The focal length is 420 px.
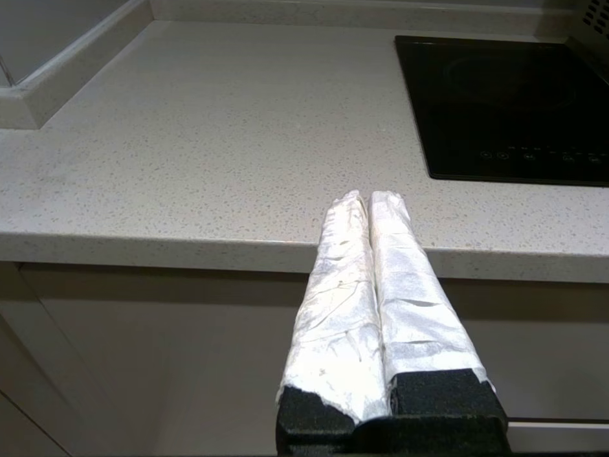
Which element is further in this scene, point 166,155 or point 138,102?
point 138,102

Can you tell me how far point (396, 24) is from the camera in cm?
81.6

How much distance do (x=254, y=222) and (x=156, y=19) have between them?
0.666m

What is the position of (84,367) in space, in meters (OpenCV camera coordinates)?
(-0.331, 0.211, 0.640)

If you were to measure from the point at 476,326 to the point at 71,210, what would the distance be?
1.533ft

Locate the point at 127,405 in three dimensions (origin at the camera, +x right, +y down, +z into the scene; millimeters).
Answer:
(-296, 298, 708)

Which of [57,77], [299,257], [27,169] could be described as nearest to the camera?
[299,257]

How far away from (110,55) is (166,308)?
45.0 cm

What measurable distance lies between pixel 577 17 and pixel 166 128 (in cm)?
73.8

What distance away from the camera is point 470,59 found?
27.41 inches

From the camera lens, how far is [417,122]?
1.780 feet

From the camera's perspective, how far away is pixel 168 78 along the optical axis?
0.647 metres

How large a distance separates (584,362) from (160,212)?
570 mm

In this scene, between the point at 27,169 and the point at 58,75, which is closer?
the point at 27,169

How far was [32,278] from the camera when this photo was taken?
50.7 centimetres

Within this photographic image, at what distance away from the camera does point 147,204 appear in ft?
1.413

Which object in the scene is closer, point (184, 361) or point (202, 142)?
point (202, 142)

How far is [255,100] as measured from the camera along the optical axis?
59.7 centimetres

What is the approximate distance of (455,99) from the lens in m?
0.587

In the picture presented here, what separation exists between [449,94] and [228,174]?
1.159ft

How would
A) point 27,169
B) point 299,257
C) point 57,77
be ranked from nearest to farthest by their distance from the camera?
point 299,257 < point 27,169 < point 57,77

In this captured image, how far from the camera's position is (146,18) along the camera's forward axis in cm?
83.3

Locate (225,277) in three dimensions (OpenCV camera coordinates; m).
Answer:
(-0.087, 0.054, 0.465)
